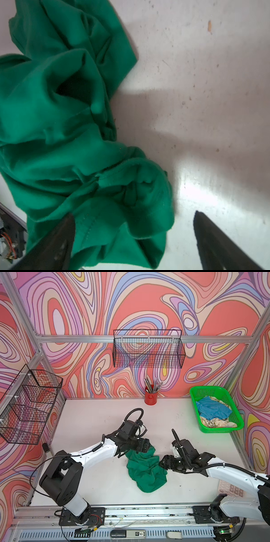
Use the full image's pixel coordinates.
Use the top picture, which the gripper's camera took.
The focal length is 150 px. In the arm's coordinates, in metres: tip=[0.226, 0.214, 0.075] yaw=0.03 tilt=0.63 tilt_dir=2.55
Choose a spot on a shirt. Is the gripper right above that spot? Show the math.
Shirt: at (112, 224)
Spot straight below the gripper: (160, 187)
Error right in the picture ≈ -0.029 m
Error up in the picture ≈ -0.023 m
Picture right, in the arm's axes = (cos(yaw), sin(yaw)) = (cos(0.03), sin(0.03)) = (1.000, 0.030)
Picture up, in the arm's axes = (-sin(yaw), cos(yaw)) = (-0.030, 1.000)
Move = error right * picture right + error up * picture up = -0.029 * (1.000, 0.030) + (-0.023) * (-0.030, 1.000) = (-0.028, -0.024) m
Goal = tip + move = (0.226, 0.214) + (-0.028, -0.024) = (0.198, 0.190) m
Distance to move = sqrt((-0.028)^2 + (-0.024)^2) = 0.037 m
Lined up (within 0.02 m)? 0.037 >= 0.02, so no
